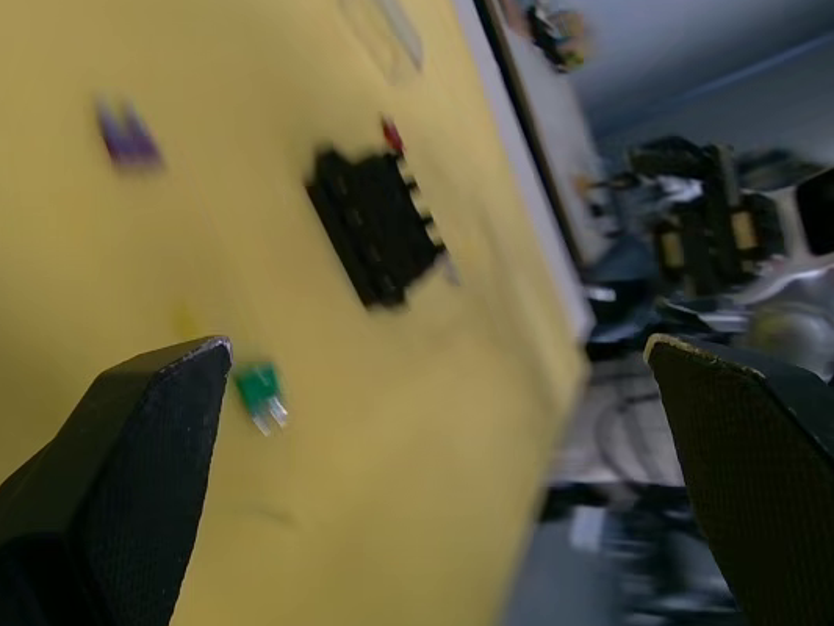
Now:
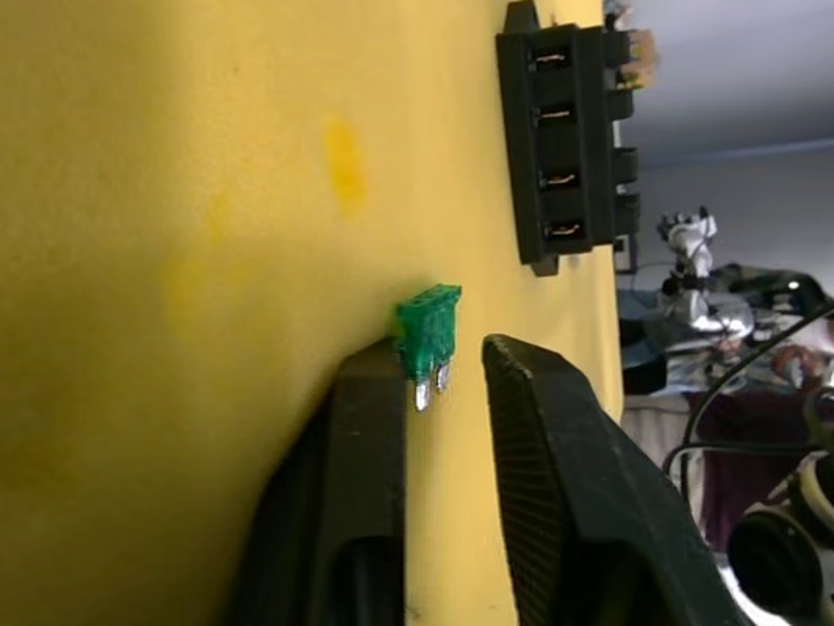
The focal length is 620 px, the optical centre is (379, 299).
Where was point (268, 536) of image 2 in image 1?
on the gripper
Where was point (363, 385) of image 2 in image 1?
on the gripper
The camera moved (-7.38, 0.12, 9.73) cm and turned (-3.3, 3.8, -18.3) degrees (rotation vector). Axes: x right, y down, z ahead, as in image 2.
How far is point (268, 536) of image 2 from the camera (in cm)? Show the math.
Match in image 1: it moves with the camera, so can't triangulate
Depth by eye ≈ 6.2 cm
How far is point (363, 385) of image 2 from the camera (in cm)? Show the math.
Match in image 1: it moves with the camera, so can't triangulate
Depth by eye ≈ 7.4 cm
